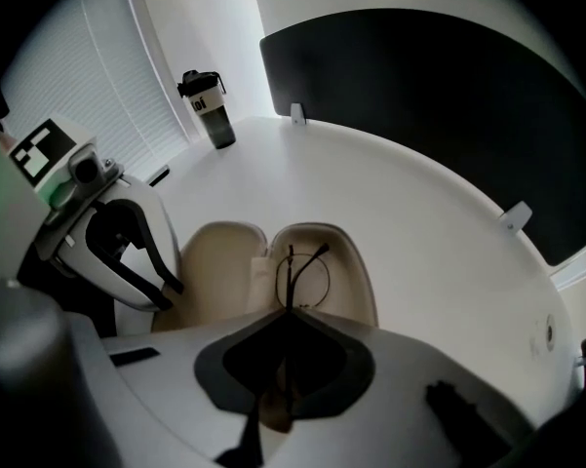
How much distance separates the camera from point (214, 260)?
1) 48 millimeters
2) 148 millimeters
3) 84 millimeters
2
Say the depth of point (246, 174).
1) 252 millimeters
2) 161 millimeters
1
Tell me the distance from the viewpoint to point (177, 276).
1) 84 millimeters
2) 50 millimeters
1
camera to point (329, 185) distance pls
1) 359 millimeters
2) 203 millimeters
2
